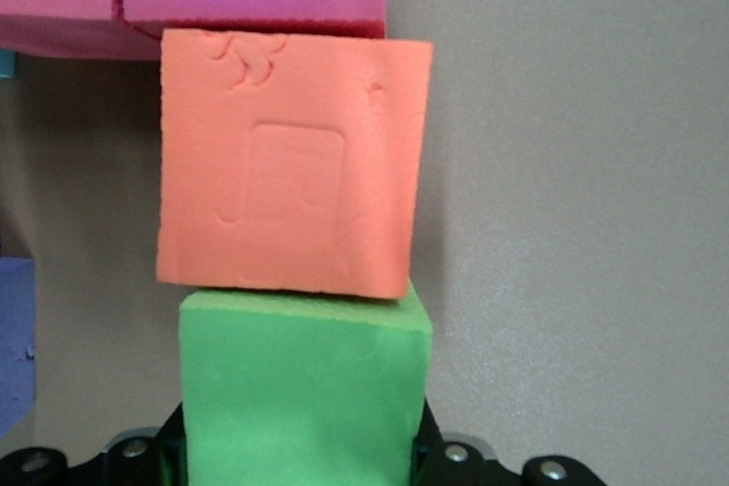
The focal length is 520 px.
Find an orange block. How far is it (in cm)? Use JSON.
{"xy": [294, 131], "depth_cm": 11.6}
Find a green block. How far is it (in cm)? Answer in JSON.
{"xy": [303, 386], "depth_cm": 12.1}
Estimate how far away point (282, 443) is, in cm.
12.4
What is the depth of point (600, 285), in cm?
17.5
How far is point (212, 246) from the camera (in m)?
0.121
